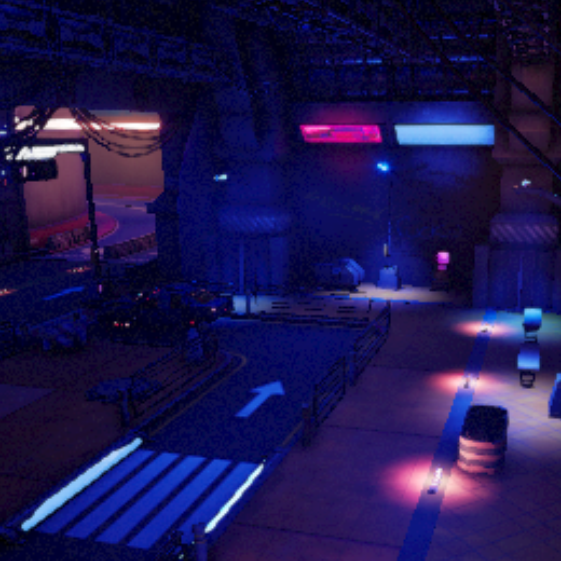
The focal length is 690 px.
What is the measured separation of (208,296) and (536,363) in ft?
43.0

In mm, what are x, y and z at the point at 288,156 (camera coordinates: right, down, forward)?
(578, -5978, 34451)

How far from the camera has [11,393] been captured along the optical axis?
70.8ft

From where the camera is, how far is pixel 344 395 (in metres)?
20.2

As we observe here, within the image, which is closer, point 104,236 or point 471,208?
point 471,208

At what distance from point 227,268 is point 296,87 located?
363 inches

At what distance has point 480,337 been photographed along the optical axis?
25.3 metres

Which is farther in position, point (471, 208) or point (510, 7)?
point (471, 208)

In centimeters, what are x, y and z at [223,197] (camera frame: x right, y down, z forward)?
(-265, -409, 3586)

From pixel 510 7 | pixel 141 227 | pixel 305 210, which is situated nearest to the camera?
pixel 510 7

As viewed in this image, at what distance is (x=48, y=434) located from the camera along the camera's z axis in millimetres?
18487

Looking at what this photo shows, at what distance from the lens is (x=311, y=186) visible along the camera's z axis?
116 ft

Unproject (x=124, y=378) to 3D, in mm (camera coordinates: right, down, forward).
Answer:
(-4724, 3123, 22142)

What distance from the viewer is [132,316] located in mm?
27887

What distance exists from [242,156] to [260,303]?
691cm

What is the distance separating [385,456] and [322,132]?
68.9 feet

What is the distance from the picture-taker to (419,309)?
29720 mm

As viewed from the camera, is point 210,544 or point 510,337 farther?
point 510,337

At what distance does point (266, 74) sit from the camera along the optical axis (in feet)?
102

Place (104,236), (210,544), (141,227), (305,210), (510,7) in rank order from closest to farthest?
(510,7), (210,544), (305,210), (104,236), (141,227)

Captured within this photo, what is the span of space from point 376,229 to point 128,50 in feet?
49.9

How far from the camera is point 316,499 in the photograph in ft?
47.4

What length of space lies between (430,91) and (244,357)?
1550cm
